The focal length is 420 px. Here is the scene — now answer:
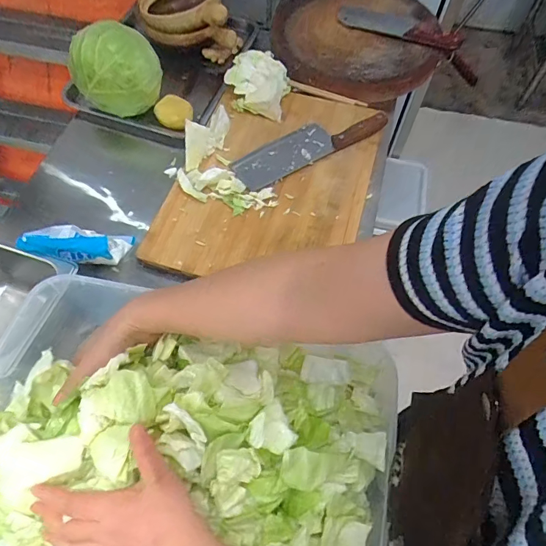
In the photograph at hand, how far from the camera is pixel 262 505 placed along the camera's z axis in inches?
15.13

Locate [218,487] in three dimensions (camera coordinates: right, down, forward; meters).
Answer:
(-0.051, 0.199, 0.391)

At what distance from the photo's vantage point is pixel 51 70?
1.377 metres

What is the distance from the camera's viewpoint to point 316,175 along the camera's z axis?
0.736m

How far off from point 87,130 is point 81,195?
2.496 ft

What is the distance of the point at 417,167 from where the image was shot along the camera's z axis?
161.7 centimetres

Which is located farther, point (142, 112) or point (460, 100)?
point (460, 100)

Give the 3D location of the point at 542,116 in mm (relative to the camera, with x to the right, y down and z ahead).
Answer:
(1461, -847, 2292)

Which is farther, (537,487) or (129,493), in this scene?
(129,493)

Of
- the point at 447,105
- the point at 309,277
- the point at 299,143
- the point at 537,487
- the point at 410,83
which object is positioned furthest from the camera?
the point at 447,105

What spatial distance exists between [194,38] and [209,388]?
77.8 centimetres

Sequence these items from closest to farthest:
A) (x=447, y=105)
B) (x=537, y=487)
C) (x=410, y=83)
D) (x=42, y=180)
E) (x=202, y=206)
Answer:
(x=537, y=487) → (x=202, y=206) → (x=410, y=83) → (x=42, y=180) → (x=447, y=105)

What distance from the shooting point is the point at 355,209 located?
0.703 meters

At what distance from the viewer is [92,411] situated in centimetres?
40.9

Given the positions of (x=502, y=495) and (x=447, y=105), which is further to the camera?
(x=447, y=105)

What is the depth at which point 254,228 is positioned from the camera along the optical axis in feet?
2.250

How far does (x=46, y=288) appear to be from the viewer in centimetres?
49.3

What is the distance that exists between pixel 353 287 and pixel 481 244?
12.1 cm

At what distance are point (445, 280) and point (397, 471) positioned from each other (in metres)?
0.189

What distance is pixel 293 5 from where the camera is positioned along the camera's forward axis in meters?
1.070

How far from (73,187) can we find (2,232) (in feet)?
1.034

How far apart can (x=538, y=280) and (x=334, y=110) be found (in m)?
0.749

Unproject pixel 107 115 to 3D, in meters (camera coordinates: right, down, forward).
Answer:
(-0.317, -0.302, 0.811)
